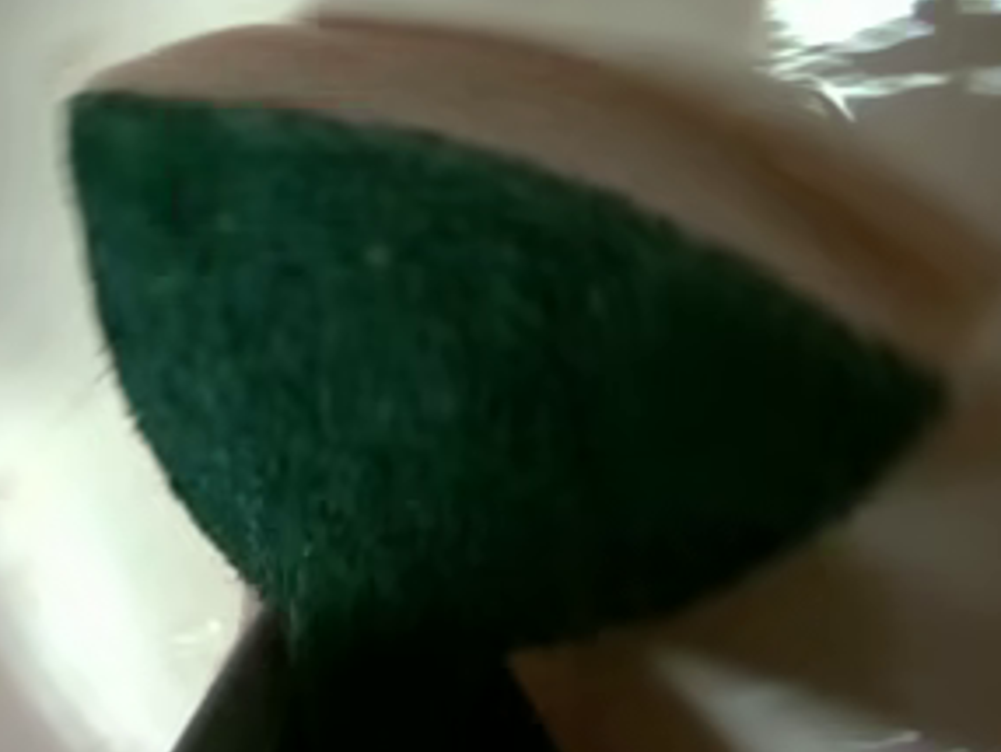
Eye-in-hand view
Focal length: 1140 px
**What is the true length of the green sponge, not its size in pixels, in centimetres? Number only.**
5.5

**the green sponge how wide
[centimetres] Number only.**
3.3

